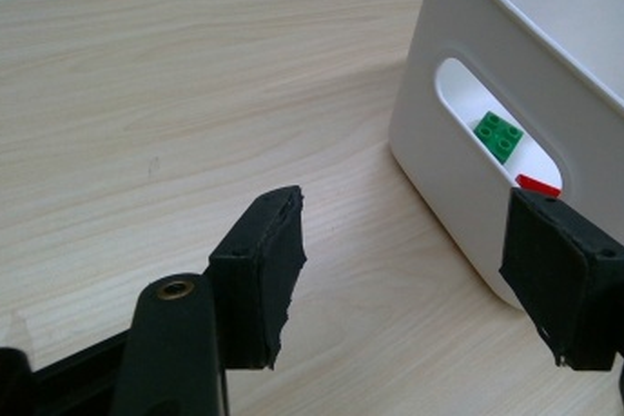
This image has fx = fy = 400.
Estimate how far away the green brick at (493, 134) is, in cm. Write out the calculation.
Actual span: about 3.1 cm
Edge pixels: (478, 124), (514, 148)
Span in pixels = sqrt((514 - 478)^2 + (148 - 124)^2) = 43 px
Depth = focal length * actual span / span in pixels = 400 * 3.1 / 43 = 28.8 cm
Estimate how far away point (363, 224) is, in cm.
25.7
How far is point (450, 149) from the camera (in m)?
0.214
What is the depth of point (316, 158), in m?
0.278
